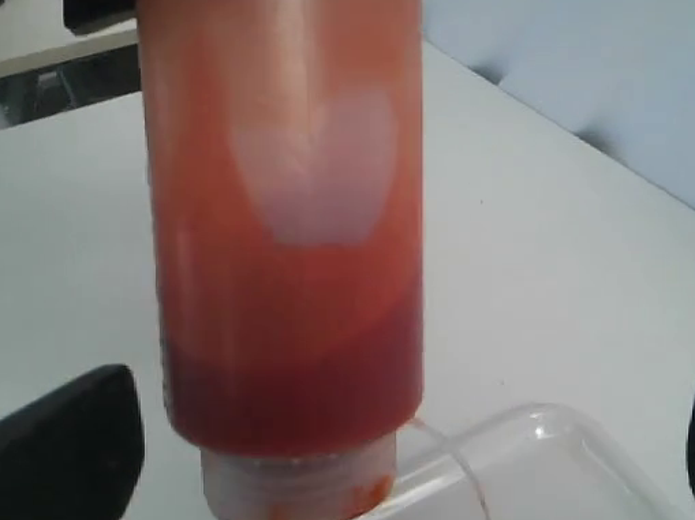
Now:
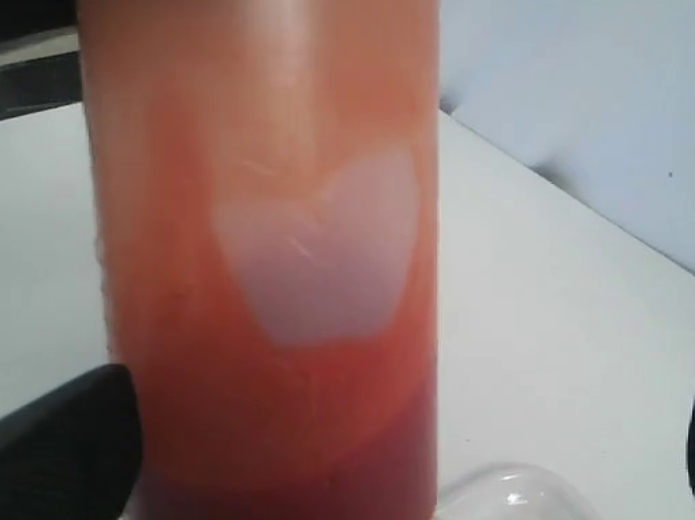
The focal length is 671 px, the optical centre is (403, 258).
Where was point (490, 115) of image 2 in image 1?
[534, 84]
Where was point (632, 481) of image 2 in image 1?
[656, 420]
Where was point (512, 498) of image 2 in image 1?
[539, 432]
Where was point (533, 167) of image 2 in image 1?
[576, 133]
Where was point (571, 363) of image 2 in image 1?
[603, 315]
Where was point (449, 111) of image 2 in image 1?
[496, 81]
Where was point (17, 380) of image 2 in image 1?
[100, 332]
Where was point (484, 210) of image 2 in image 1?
[526, 176]
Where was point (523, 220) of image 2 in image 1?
[564, 184]
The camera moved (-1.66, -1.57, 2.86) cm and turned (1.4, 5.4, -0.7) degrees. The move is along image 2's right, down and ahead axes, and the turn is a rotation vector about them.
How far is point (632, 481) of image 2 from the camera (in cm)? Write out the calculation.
Match in image 1: (656, 420)
Lens distortion: small
With the camera's turn undone = (656, 420) rotated by (-1.4, -5.4, 0.7) degrees = (585, 435)
Shift in x = 585 − 632 = -47 px
Pixels from centre = 585 − 403 = 182 px
Depth = (focal length × move right − pixels from centre × move ahead) / shift = (671 × (-1.66) − 182 × 2.86) / (-47) = (-1113.86 − 520.52) / (-47) = -1634.38 / (-47) = 34.8 cm
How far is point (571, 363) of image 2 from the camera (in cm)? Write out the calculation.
Match in image 1: (603, 315)
Lens distortion: small
With the camera's turn undone = (603, 315) rotated by (-1.4, -5.4, 0.7) degrees = (535, 332)
Shift in x = 535 − 571 = -36 px
Pixels from centre = 535 − 403 = 132 px
Depth = (focal length × move right − pixels from centre × move ahead) / shift = (671 × (-1.66) − 132 × 2.86) / (-36) = (-1113.86 − 377.52) / (-36) = -1491.38 / (-36) = 41.4 cm
